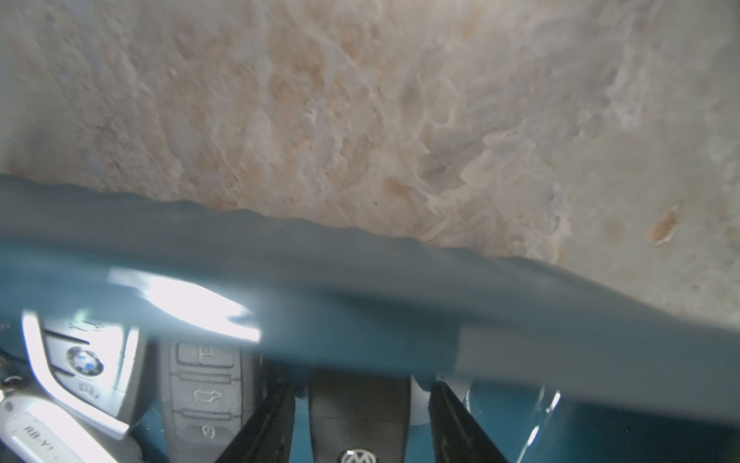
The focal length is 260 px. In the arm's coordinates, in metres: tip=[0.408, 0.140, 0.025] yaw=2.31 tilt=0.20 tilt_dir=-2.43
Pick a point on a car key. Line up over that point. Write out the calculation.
Car key: pixel (209, 377)
Spot straight below the gripper: (362, 389)
Offset right in the picture ≈ -0.047 m
Offset up in the picture ≈ 0.015 m
Picture right, in the arm's axes = (cos(yaw), sin(yaw)) = (cos(2.31), sin(2.31)) = (-0.674, 0.739)
Picture up, in the arm's axes = (-sin(yaw), cos(yaw)) = (-0.739, -0.674)
Move = offset right × picture right + offset up × picture up = -0.047 × (-0.674, 0.739) + 0.015 × (-0.739, -0.674) = (0.021, -0.045) m
New position = tip + move = (0.408, 0.140) + (0.021, -0.045) = (0.429, 0.095) m
Distance to move = √(0.021² + (-0.045)²) = 0.050 m
Lined up already (within 0.02 m)? 0.050 ≥ 0.02, so no
